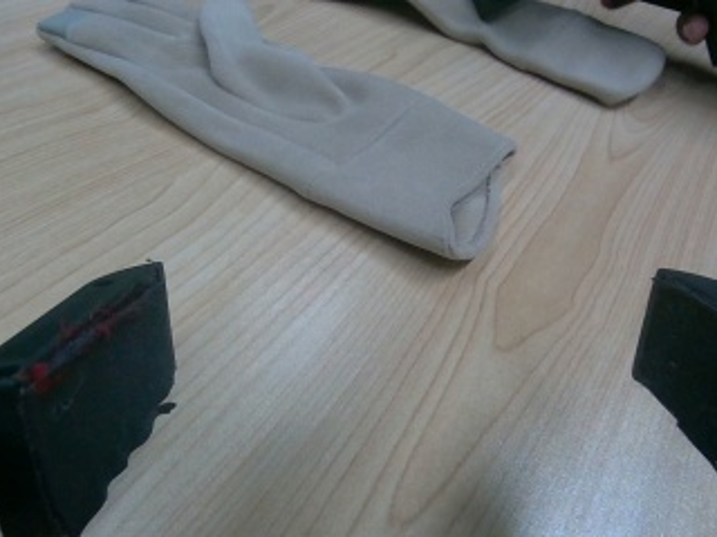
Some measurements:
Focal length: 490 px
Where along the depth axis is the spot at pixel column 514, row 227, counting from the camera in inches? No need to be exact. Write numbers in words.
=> seven inches
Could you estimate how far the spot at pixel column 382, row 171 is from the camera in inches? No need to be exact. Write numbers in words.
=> eight inches
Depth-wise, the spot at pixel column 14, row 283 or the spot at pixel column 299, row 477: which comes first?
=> the spot at pixel column 299, row 477
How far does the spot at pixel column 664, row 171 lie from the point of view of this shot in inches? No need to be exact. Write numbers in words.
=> nine inches
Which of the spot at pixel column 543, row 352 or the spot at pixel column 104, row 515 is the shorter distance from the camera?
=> the spot at pixel column 104, row 515
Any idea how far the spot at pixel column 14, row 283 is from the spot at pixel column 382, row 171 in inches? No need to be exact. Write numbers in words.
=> five inches
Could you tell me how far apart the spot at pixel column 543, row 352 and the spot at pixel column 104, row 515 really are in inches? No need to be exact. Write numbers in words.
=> five inches
